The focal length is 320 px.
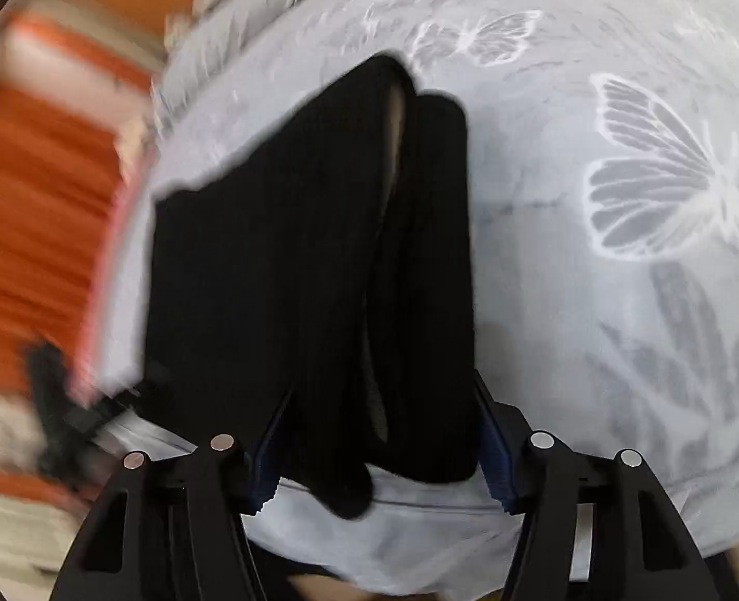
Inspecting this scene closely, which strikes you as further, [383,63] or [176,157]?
[176,157]

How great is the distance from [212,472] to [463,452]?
0.078 m

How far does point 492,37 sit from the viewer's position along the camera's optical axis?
6.30 inches

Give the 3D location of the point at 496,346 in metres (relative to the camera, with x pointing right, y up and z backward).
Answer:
(0.050, -0.018, -0.119)

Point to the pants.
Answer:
(305, 260)

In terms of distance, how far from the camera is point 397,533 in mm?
119

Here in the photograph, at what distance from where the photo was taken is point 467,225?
0.373ft

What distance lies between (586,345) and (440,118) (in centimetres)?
11.1

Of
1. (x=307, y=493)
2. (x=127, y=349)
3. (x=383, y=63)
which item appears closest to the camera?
(x=383, y=63)

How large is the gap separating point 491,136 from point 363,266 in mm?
103

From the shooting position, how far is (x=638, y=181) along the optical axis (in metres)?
0.094

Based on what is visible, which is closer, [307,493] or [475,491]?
[475,491]

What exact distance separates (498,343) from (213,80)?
48.68 inches

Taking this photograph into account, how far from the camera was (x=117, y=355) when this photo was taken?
0.591 m

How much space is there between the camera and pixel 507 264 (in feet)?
0.410

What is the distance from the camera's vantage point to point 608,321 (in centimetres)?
9.4

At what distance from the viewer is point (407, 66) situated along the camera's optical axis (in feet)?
0.669

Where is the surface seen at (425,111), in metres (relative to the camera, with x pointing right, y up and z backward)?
(0.024, 0.085, -0.125)
